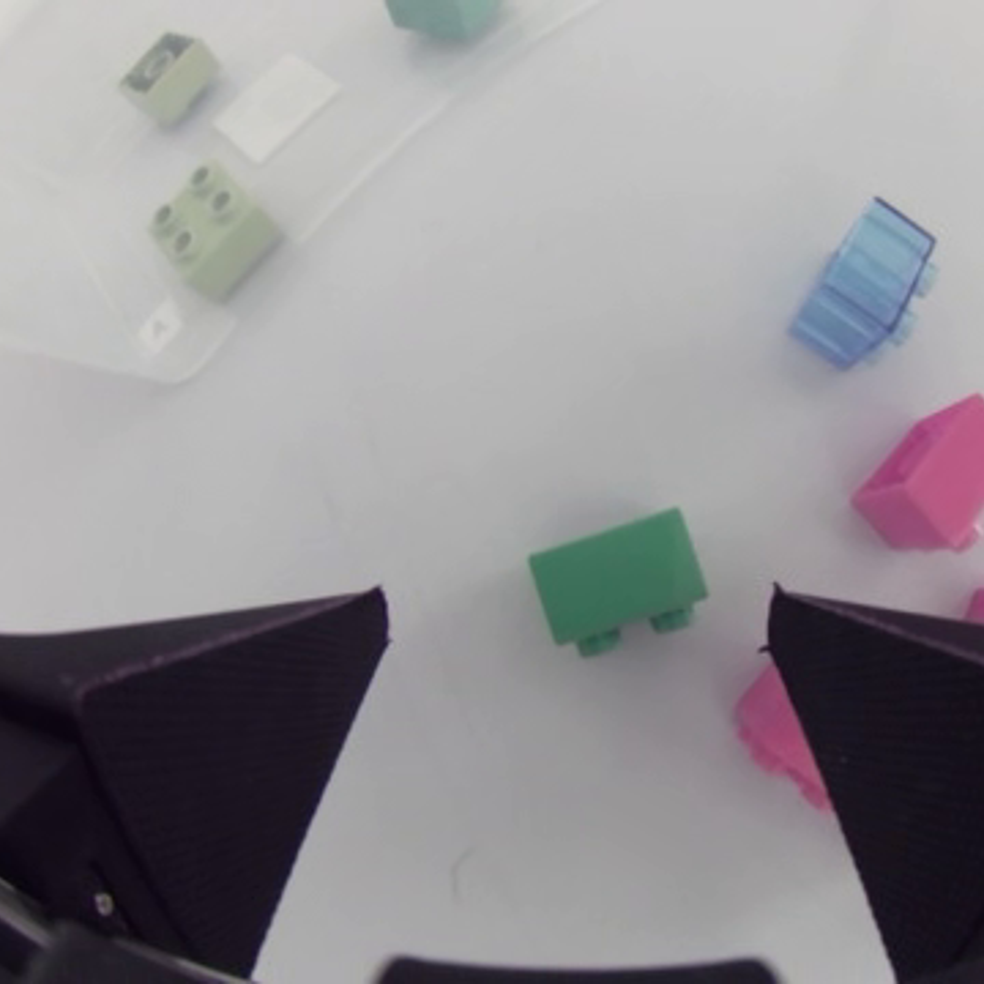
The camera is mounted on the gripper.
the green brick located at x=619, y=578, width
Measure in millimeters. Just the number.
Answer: 19
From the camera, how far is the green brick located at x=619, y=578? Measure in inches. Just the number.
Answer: 4.6
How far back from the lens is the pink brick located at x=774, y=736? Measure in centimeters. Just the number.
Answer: 11.1
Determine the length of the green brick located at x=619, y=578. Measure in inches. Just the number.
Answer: 1.3
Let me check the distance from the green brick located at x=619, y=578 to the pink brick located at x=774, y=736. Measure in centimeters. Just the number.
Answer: 4.7
